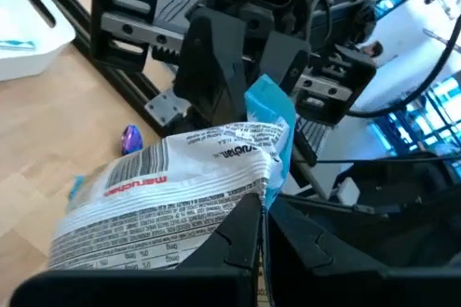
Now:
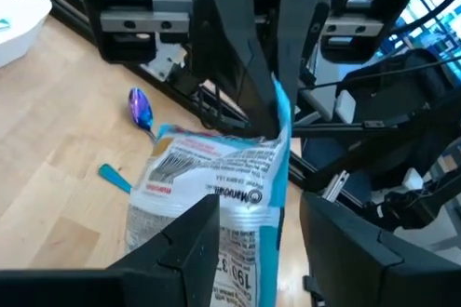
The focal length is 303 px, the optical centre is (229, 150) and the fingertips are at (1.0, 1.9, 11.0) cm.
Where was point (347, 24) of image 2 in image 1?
[322, 83]
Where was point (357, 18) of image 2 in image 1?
[331, 81]
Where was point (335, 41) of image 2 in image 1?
[312, 102]
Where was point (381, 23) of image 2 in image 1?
[350, 91]
